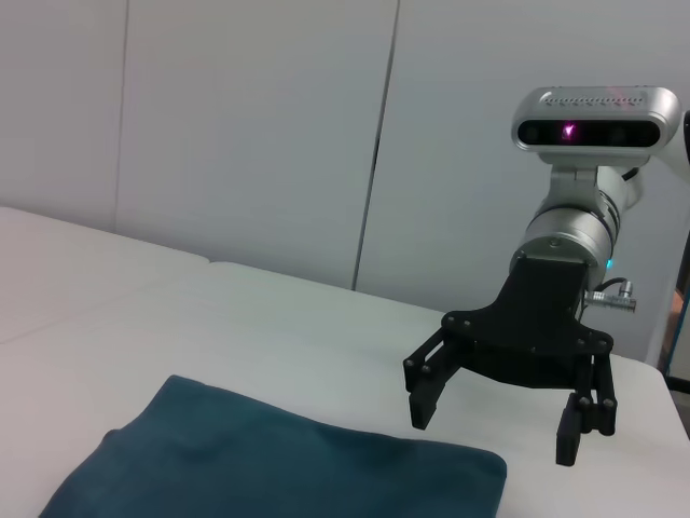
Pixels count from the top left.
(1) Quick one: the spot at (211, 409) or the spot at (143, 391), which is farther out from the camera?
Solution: the spot at (143, 391)
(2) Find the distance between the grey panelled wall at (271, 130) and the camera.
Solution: roughly 88.0 cm
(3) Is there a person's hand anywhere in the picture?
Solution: No, there isn't.
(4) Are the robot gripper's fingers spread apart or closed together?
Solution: Spread apart
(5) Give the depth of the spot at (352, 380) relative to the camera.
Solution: roughly 60.3 cm
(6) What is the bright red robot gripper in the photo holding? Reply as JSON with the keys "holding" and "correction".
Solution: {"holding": null, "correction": "The gripper is black, not bright red, and it isn't holding anything."}
